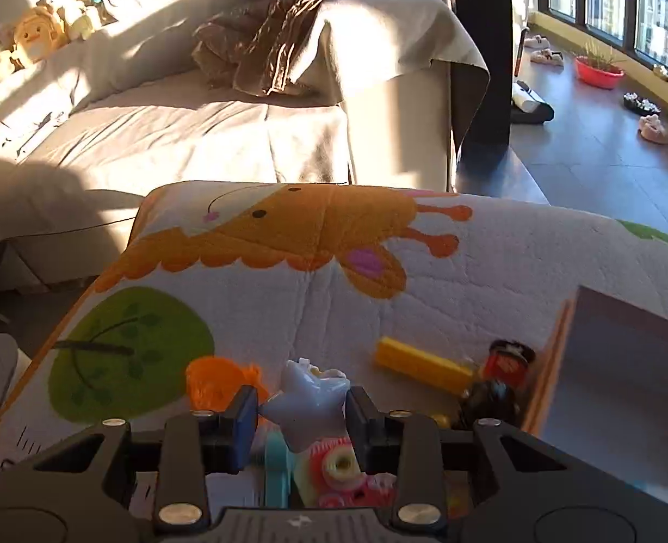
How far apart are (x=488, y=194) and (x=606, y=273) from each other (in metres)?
1.030

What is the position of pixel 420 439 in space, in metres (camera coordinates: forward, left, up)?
(0.081, -0.019, -0.036)

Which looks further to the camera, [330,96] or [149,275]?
[330,96]

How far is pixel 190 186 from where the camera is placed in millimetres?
534

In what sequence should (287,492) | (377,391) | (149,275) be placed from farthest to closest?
(149,275)
(377,391)
(287,492)

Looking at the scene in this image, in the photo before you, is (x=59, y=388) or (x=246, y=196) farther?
(x=246, y=196)

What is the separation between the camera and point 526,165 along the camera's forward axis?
1.365 m

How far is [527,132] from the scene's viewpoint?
5.060 feet

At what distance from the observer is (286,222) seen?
385mm

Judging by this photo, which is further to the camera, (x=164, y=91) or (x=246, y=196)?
(x=164, y=91)

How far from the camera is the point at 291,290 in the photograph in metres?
0.319

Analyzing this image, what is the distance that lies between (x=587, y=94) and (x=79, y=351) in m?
2.576

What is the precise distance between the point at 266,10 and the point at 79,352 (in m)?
1.006

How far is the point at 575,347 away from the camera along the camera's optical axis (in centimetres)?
22.1

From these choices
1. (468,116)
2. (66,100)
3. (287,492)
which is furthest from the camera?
(66,100)

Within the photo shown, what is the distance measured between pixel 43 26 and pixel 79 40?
279mm

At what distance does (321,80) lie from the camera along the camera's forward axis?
29.56 inches

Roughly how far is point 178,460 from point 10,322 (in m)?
1.512

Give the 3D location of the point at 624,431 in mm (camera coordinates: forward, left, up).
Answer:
(193, -187, -95)

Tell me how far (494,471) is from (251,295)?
275 mm

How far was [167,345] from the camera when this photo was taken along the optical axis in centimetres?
29.5

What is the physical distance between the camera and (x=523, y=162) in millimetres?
1378

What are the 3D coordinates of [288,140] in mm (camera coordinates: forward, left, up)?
(813, 91, 275)
